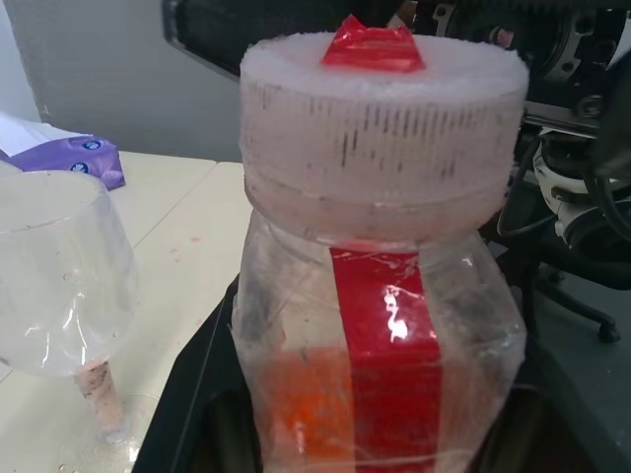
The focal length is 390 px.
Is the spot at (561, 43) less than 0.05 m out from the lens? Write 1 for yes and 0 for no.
0
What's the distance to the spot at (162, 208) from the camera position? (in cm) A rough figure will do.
53
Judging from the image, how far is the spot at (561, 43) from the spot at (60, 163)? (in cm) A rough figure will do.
59
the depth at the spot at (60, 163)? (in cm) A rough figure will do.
53
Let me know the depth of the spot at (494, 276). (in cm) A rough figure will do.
7
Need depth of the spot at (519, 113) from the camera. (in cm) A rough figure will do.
6
